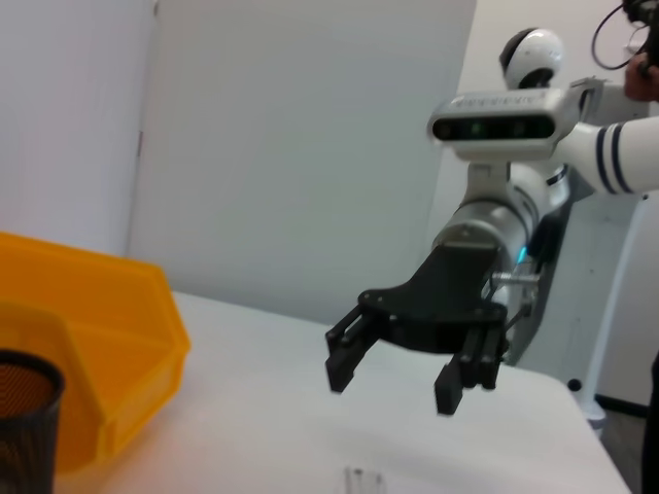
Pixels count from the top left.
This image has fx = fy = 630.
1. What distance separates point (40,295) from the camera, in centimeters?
Looks like 50.2cm.
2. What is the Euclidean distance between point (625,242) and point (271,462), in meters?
Approximately 1.835m.
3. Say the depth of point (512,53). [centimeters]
Approximately 207.8cm.
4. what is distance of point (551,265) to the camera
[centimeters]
It's roughly 203.2cm from the lens.
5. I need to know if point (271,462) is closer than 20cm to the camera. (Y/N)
N
